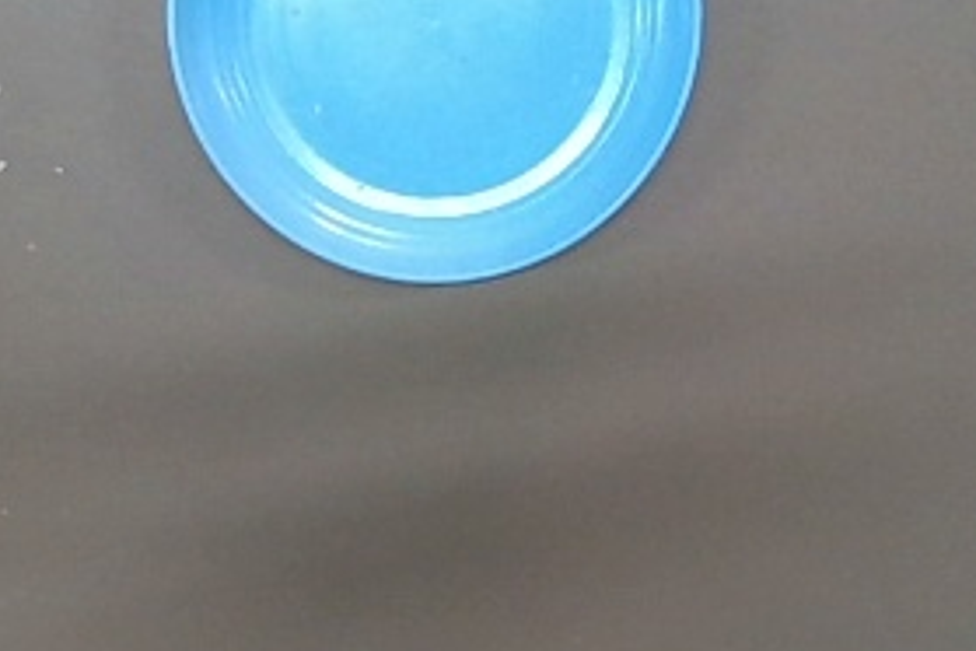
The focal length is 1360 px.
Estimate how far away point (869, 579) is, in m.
0.57
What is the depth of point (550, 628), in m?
0.57
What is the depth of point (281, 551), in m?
0.56
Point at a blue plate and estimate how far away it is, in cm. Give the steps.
Pixel: (432, 15)
Edges: (169, 12), (697, 12)
Apparent size = 697 − 169 = 528 px
Physical size ≈ 19.7 cm
Distance = focal length × physical size ÷ apparent size = 1360 × 19.7 ÷ 528 = 50.7 cm
